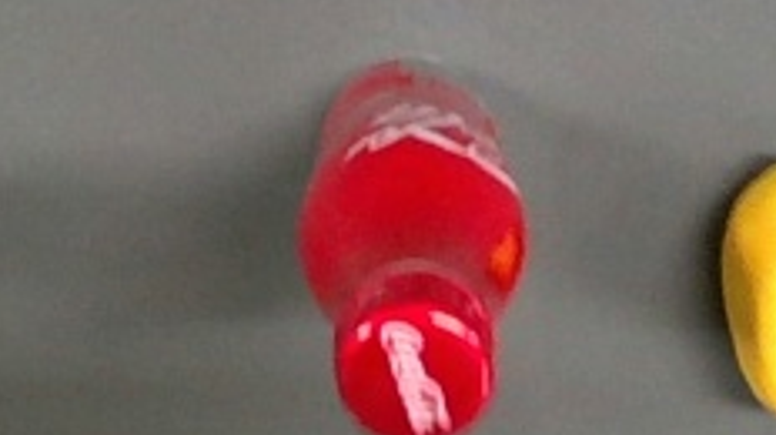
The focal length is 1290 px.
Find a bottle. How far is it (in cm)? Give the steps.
Pixel: (409, 239)
Opposite edges: (298, 228), (516, 280)
Apparent span = √((516 - 298)² + (280 - 228)²) = 224 px
True span ≈ 5.0 cm
Distance = focal length × true span / apparent span = 1290 × 5.0 / 224 = 28.8 cm
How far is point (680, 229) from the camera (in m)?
0.409
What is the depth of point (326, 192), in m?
0.293
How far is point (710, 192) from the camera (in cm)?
40.7
